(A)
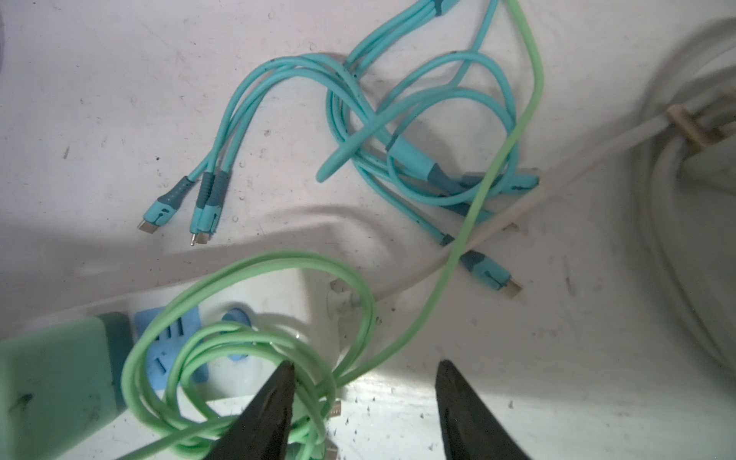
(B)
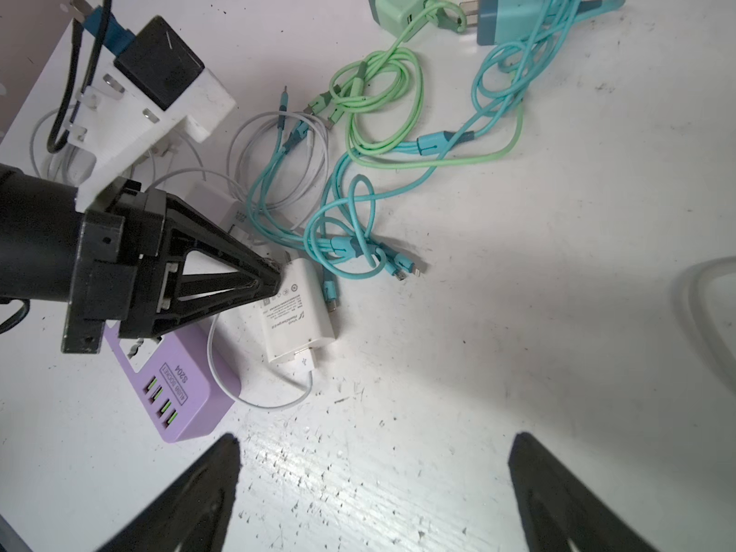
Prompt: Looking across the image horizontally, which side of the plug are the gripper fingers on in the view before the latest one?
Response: Right

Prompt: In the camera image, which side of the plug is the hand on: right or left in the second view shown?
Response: Left

